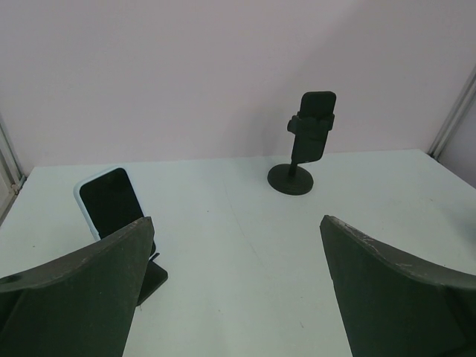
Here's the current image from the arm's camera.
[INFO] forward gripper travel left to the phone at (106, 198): 14.2 cm
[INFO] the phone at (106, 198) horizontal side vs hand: left
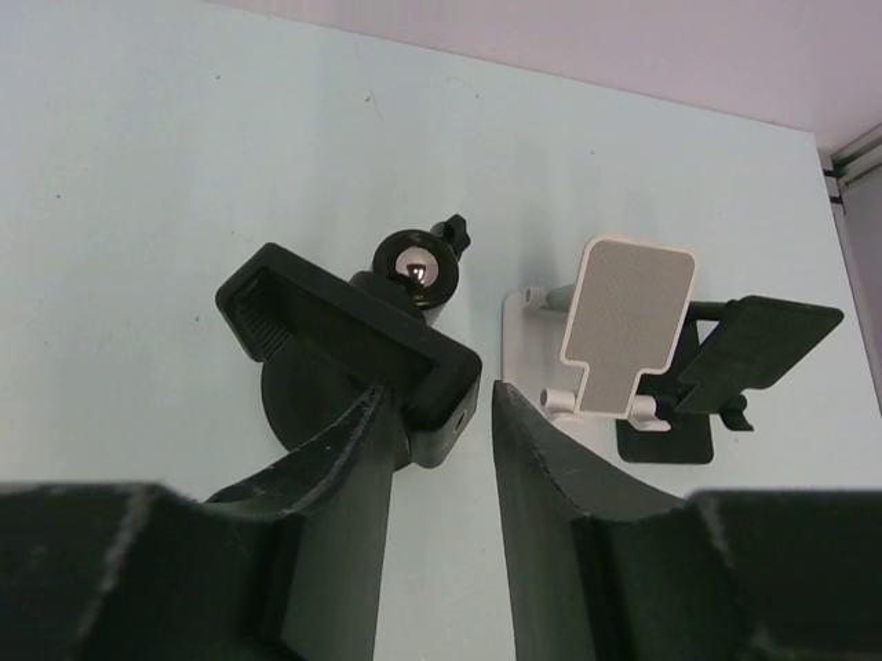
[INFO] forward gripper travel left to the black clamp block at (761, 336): 9.8 cm
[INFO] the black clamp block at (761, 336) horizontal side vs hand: right
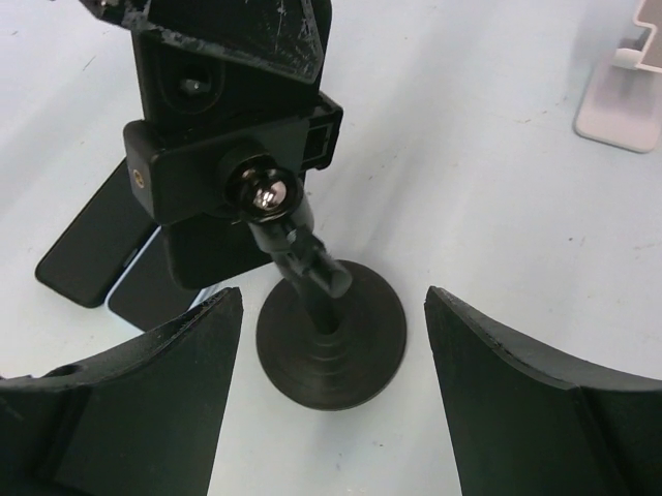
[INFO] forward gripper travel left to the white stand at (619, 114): 24.1 cm
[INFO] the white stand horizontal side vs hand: right
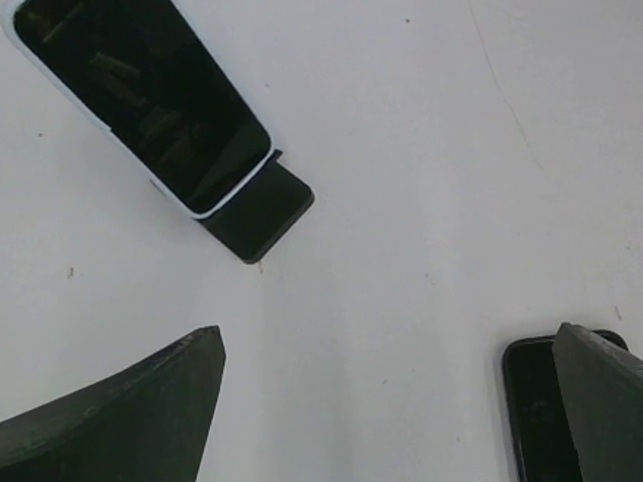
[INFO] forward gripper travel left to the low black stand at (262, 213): 20.3 cm
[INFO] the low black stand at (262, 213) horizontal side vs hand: left
